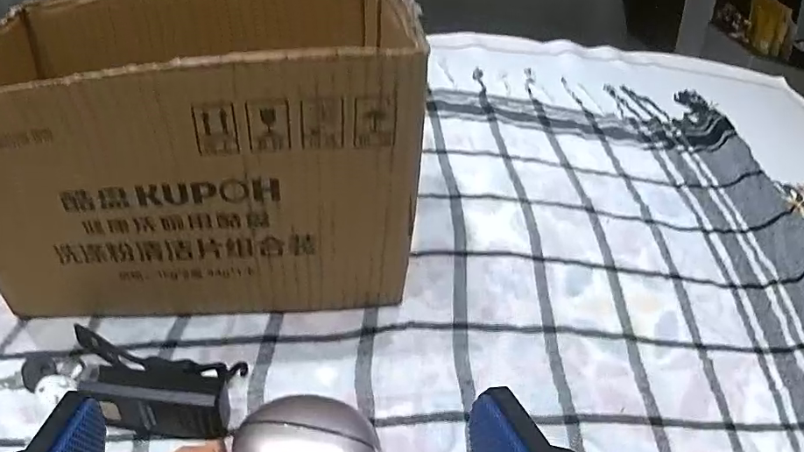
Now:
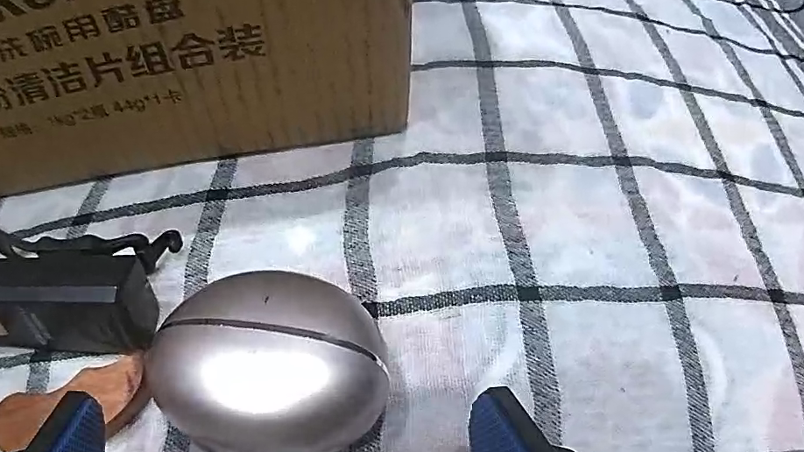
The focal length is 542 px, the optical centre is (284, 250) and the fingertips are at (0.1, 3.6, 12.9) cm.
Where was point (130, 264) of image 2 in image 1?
[219, 383]
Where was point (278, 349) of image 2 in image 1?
[312, 440]
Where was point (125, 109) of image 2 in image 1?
[215, 275]
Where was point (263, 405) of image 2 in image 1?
out of view
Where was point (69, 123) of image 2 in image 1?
[172, 277]
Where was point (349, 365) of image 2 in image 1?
[357, 451]
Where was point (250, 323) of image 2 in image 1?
[295, 424]
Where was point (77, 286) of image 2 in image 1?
[182, 392]
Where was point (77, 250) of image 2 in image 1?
[179, 369]
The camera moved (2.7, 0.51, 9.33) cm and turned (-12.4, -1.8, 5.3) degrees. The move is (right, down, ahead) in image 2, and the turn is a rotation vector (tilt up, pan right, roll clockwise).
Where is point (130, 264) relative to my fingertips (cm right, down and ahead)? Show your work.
Match in image 1: (219, 383)
Lens distortion: small
With the camera's turn undone = (219, 383) rotated by (12.4, 1.8, -5.3) degrees = (245, 268)
Parallax in x = 245 - 130 = 115 px
Pixels from centre = 245 - 284 = -39 px
Depth = (focal length * move right - pixels from centre * move ahead) / parallax = (542 * 2.7 - (-39) * 9.33) / 115 = (1463.4 - (-363.87)) / 115 = 1827.27 / 115 = 15.9 cm
Right of the camera = (x - centre x) * depth / focal length = (130 - 284) * 15.9 / 542 = -4.5 cm
Down from the camera = (y - centre y) * depth / focal length = (264 - 250) * 15.9 / 542 = 0.4 cm
Offset = (right, down, depth) - fingertips = (-4.5, 0.4, 15.9) - (0.1, 3.6, 12.9) = (-4.6, -3.2, 3.0) cm
Between the fingers? no
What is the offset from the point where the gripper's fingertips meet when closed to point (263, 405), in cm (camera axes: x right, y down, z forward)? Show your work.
Match in image 1: out of view, so can't triangulate
Depth by eye ~ 12.3 cm
Right of the camera = (x - centre x) * depth / focal length = (263 - 284) * 12.3 / 542 = -0.5 cm
Down from the camera = (y - centre y) * depth / focal length = (405 - 250) * 12.3 / 542 = 3.5 cm
Offset = (right, down, depth) - fingertips = (-0.5, 3.5, 12.3) - (0.1, 3.6, 12.9) = (-0.6, -0.1, -0.6) cm
Between the fingers? yes
